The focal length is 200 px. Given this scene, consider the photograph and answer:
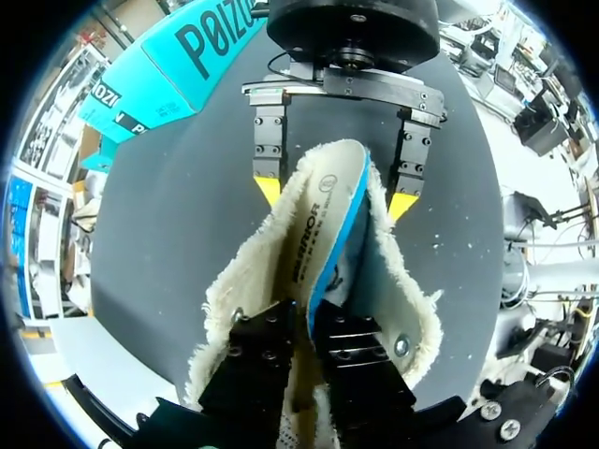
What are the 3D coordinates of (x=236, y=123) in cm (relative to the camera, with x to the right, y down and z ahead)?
(-8.4, -12.9, 20.6)

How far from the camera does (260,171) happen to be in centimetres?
13.3

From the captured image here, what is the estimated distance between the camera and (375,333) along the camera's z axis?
2.94 inches

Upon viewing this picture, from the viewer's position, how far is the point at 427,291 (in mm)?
146

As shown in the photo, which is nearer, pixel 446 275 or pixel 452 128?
pixel 446 275

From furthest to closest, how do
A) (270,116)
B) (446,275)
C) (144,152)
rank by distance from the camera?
(144,152) → (446,275) → (270,116)

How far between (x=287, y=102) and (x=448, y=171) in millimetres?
171

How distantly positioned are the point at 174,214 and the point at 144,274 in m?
0.10

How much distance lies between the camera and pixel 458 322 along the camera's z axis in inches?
5.30

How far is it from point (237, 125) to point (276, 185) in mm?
132

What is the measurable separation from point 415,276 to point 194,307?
0.22m

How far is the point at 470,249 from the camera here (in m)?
0.14

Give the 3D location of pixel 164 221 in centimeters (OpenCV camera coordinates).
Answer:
(-17.3, -1.1, 19.8)

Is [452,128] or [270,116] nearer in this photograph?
[270,116]

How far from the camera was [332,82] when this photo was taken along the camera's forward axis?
3.61 inches

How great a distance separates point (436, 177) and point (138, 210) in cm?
38.0

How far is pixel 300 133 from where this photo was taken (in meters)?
0.19

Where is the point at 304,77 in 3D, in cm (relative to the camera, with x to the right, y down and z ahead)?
(0.0, -9.7, 9.8)

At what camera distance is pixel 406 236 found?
15.8 centimetres

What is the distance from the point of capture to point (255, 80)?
0.717ft

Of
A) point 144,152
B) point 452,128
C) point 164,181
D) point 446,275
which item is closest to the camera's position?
point 446,275

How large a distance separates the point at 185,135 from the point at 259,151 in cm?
18.3

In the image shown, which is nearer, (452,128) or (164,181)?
(452,128)
